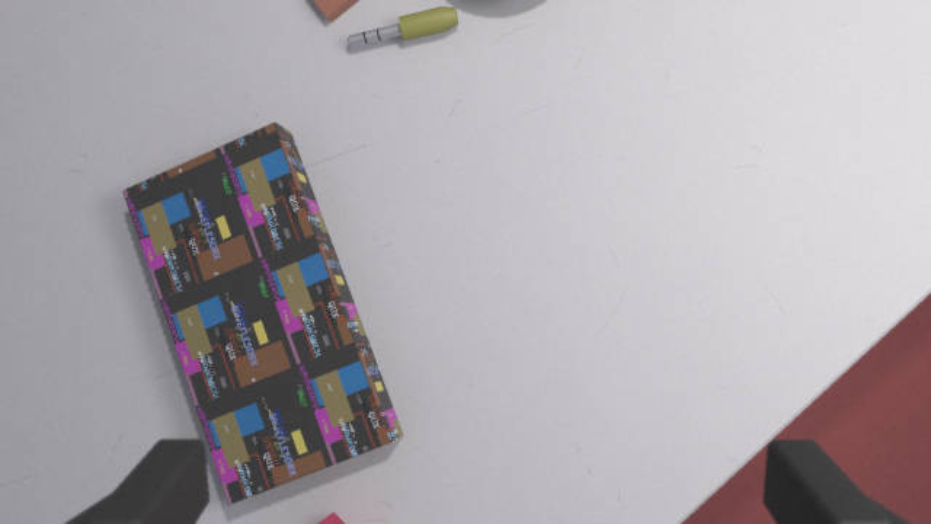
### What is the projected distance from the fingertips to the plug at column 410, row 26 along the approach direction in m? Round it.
0.29

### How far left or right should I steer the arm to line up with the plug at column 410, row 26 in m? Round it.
left 0.04

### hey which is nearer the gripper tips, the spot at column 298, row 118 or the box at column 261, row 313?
box at column 261, row 313

